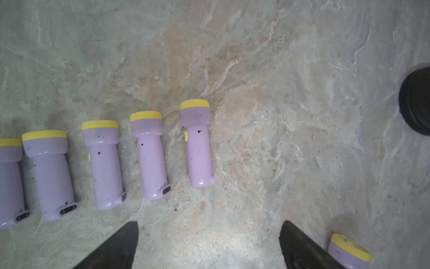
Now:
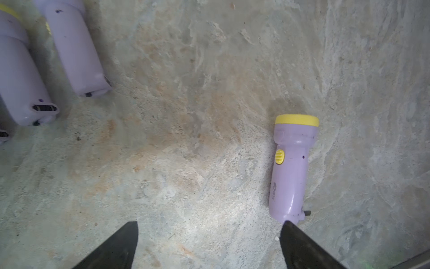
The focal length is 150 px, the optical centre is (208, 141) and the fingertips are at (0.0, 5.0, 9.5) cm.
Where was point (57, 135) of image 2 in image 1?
[160, 203]
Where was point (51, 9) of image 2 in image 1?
[194, 130]
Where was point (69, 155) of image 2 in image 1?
[165, 220]
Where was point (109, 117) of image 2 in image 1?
[202, 199]
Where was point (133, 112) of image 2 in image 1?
[221, 199]
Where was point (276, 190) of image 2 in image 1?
out of view
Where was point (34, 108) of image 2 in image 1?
[163, 192]
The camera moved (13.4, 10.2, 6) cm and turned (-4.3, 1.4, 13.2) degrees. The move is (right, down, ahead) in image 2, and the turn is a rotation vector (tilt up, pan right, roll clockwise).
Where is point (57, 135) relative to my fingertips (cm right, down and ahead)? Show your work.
Same point in image 1: (160, 203)
Lens distortion: small
With the camera's turn undone = (160, 203) rotated by (4.3, -1.4, -13.2) degrees = (171, 200)
Shift in x = 171 - 57 = 114 px
Pixels from centre = 171 - 208 = -37 px
Depth = (focal length × move right - pixels from centre × move ahead) / shift = (150 × 13.4 - (-37) × 6) / 114 = (2010 - (-222)) / 114 = 2232 / 114 = 19.6 cm
Right of the camera = (x - centre x) × depth / focal length = (57 - 208) × 19.6 / 150 = -19.7 cm
Down from the camera = (y - centre y) × depth / focal length = (135 - 141) × 19.6 / 150 = -0.8 cm
From the fingertips = (right, down, depth) - fingertips = (-19.7, -0.8, 19.6) - (0.0, 5.0, 9.5) = (-19.7, -5.8, 10.1) cm
Would closing now pinch that exact spot? no
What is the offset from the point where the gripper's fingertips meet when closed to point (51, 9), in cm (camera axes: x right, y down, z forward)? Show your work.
Same point in image 1: (194, 130)
Lens distortion: small
With the camera's turn undone = (194, 130) rotated by (4.3, -1.4, -13.2) degrees = (187, 123)
Shift in x = 187 - 51 = 136 px
Pixels from centre = 187 - 208 = -21 px
Depth = (focal length × move right - pixels from centre × move ahead) / shift = (150 × 13.4 - (-21) × 6) / 136 = (2010 - (-126)) / 136 = 2136 / 136 = 15.7 cm
Right of the camera ≈ -16.4 cm
Down from the camera ≈ -12.9 cm
From the fingertips = (right, down, depth) - fingertips = (-16.4, -12.9, 15.7) - (0.0, 5.0, 9.5) = (-16.4, -17.9, 6.2) cm
Would closing now pinch that exact spot? no
